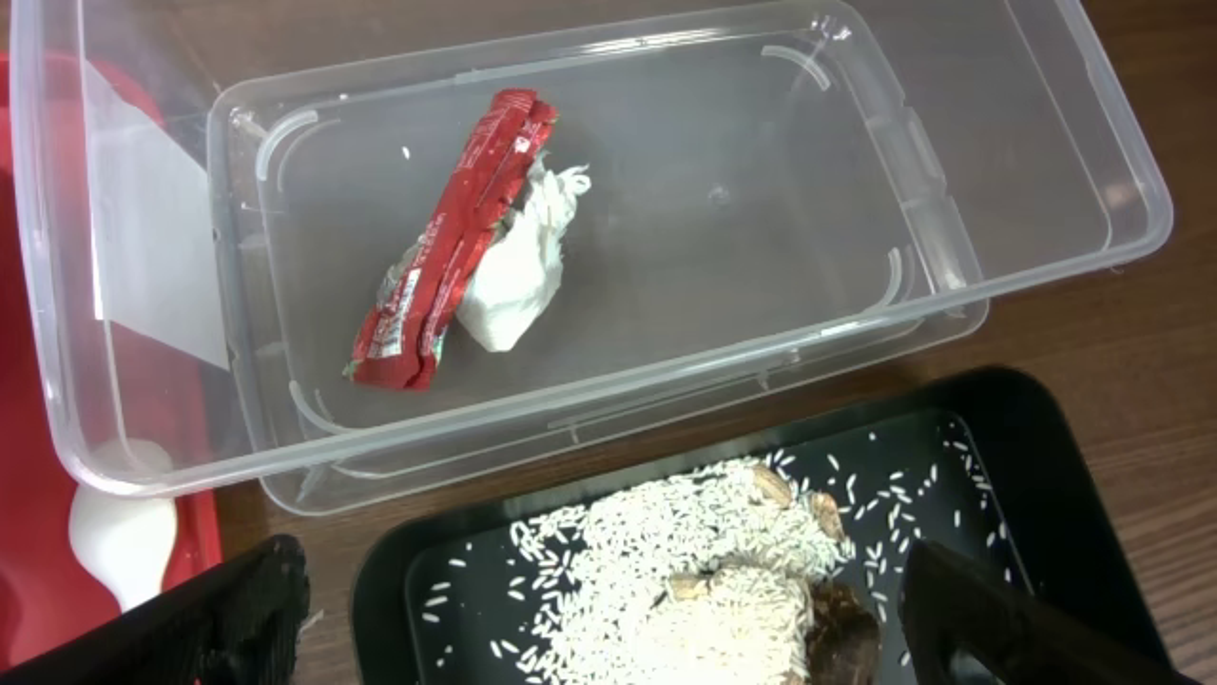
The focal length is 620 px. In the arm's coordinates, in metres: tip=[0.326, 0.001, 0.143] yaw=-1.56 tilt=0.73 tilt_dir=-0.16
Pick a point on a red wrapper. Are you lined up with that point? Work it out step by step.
Red wrapper: at (400, 341)
Where the gripper would land if it went straight down: (545, 542)
Error right in the image ≈ -0.053 m
Error up in the image ≈ 0.066 m
Image right, in the arm's axes = (cos(yaw), sin(yaw)) = (cos(-1.56), sin(-1.56)) = (0.011, -1.000)
Image up, in the arm's axes = (-sin(yaw), cos(yaw)) = (1.000, 0.011)
Move = error right × image right + error up × image up = -0.053 × (0.011, -1.000) + 0.066 × (1.000, 0.011) = (0.065, 0.054) m
Goal = tip + move = (0.326, 0.001) + (0.065, 0.054) = (0.391, 0.055) m
Distance to move = √(0.065² + 0.054²) = 0.085 m
Lined up (within 0.02 m)? 0.085 ≥ 0.02, so no
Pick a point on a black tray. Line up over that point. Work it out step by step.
Black tray: at (982, 421)
Where the gripper would land if it went straight down: (545, 542)
Error right in the image ≈ 0.185 m
Error up in the image ≈ 0.049 m
Image right, in the arm's axes = (cos(yaw), sin(yaw)) = (cos(-1.56), sin(-1.56)) = (0.011, -1.000)
Image up, in the arm's axes = (-sin(yaw), cos(yaw)) = (1.000, 0.011)
Move = error right × image right + error up × image up = 0.185 × (0.011, -1.000) + 0.049 × (1.000, 0.011) = (0.051, -0.184) m
Goal = tip + move = (0.326, 0.001) + (0.051, -0.184) = (0.377, -0.183) m
Distance to move = √(0.051² + (-0.184)²) = 0.191 m
Lined up to begin with (within 0.02 m)? 0.191 ≥ 0.02, so no
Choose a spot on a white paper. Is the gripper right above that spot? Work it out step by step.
White paper: at (149, 202)
Where the gripper would land if it went straight down: (545, 542)
Error right in the image ≈ -0.128 m
Error up in the image ≈ 0.099 m
Image right, in the arm's axes = (cos(yaw), sin(yaw)) = (cos(-1.56), sin(-1.56)) = (0.011, -1.000)
Image up, in the arm's axes = (-sin(yaw), cos(yaw)) = (1.000, 0.011)
Move = error right × image right + error up × image up = -0.128 × (0.011, -1.000) + 0.099 × (1.000, 0.011) = (0.098, 0.129) m
Goal = tip + move = (0.326, 0.001) + (0.098, 0.129) = (0.424, 0.130) m
Distance to move = √(0.098² + 0.129²) = 0.162 m
Lined up (within 0.02 m)? 0.162 ≥ 0.02, so no
